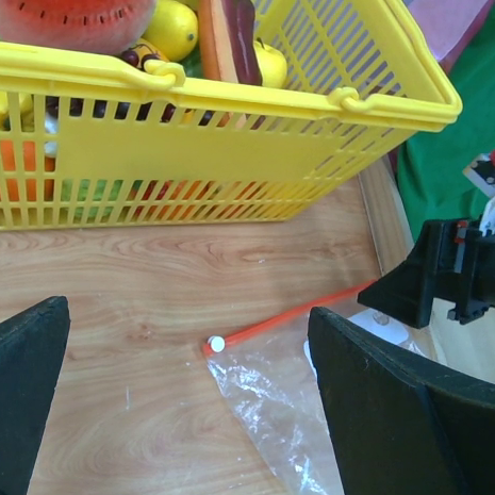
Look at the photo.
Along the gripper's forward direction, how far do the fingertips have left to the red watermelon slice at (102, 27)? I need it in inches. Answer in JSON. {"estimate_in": 13.1}
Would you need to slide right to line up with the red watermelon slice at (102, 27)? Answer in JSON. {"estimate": false}
